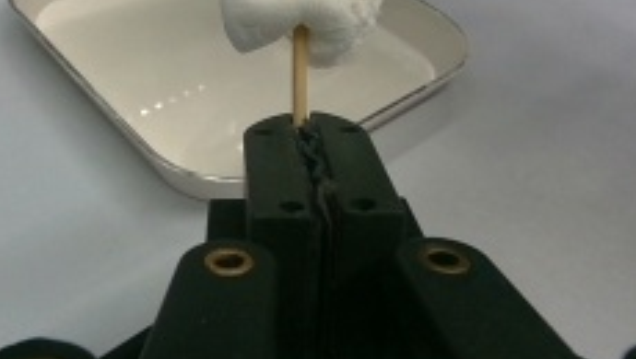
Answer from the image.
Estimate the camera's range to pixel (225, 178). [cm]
Its depth is about 18.3 centimetres.
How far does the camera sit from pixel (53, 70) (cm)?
The camera is 22.4 centimetres from pixel (53, 70).
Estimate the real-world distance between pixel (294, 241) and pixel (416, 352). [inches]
Approximately 0.8 inches.
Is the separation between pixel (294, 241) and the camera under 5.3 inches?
Yes.
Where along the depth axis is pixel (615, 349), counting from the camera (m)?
It's 0.192 metres away.
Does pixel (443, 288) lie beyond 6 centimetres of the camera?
Yes.
